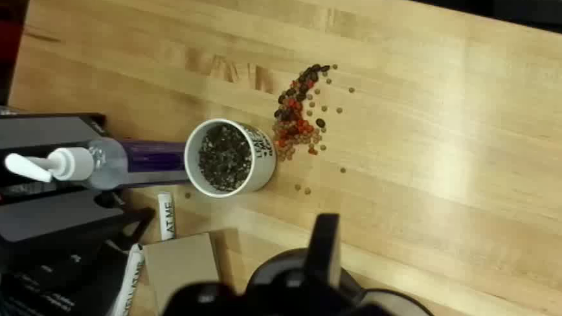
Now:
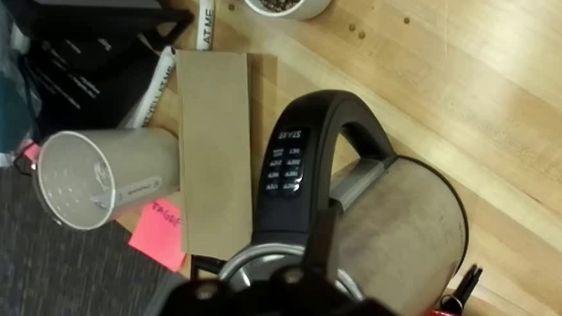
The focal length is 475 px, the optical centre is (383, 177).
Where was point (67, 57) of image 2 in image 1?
[38, 279]
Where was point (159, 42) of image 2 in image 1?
[126, 242]
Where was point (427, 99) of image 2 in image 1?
[377, 232]
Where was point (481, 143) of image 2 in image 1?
[436, 258]
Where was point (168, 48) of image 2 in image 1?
[135, 246]
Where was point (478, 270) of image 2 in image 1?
out of view
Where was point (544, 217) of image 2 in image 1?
[513, 311]
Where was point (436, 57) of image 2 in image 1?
[375, 195]
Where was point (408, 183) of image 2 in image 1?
hidden
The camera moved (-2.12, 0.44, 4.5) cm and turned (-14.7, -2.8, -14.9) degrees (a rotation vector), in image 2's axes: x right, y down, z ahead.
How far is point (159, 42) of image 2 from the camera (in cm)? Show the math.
Match in image 1: (126, 242)
Lens distortion: small
Corrected for the turn = (126, 242) rotated by (14.7, 2.8, 14.9) degrees = (159, 56)
Disparity in y = 56 − 42 = 14 px
Pixels from centre = 56 − 177 = -121 px
Depth = (focal length × move down − pixels from centre × move ahead) / disparity = (475 × 0.44 − (-121) × 4.5) / 14 = (209 − (-544.5)) / 14 = 753.5 / 14 = 53.8 cm
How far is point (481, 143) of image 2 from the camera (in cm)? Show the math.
Match in image 1: (436, 258)
Lens distortion: small
Corrected for the turn = (436, 258) rotated by (14.7, 2.8, 14.9) degrees = (452, 151)
Disparity in x = 452 − 481 = -29 px
Pixels from centre = 452 − 383 = 69 px
Depth = (focal length × move right − pixels from centre × move ahead) / disparity = (475 × (-2.12) − 69 × 4.5) / (-29) = (-1007 − 310.5) / (-29) = -1317.5 / (-29) = 45.4 cm
